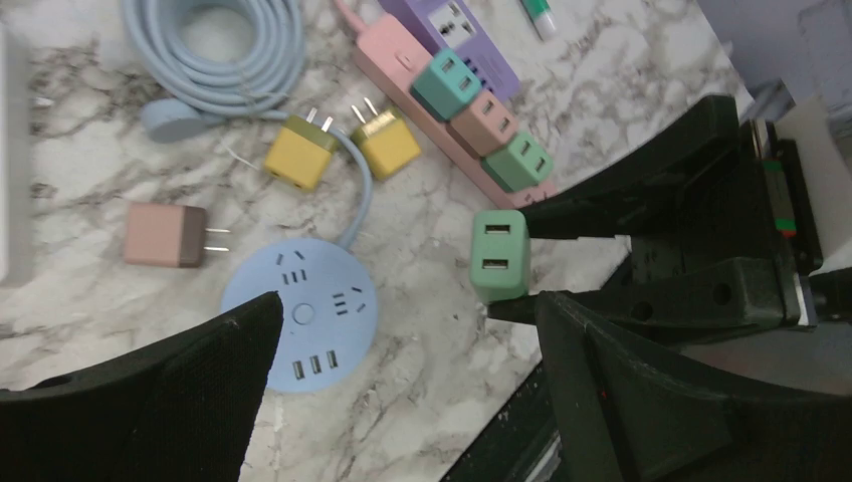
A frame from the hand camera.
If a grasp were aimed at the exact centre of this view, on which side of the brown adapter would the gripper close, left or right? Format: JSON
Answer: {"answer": "right"}
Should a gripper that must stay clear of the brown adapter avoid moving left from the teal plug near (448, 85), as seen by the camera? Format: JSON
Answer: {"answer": "yes"}
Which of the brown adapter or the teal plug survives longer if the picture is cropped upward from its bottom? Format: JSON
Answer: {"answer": "the teal plug"}
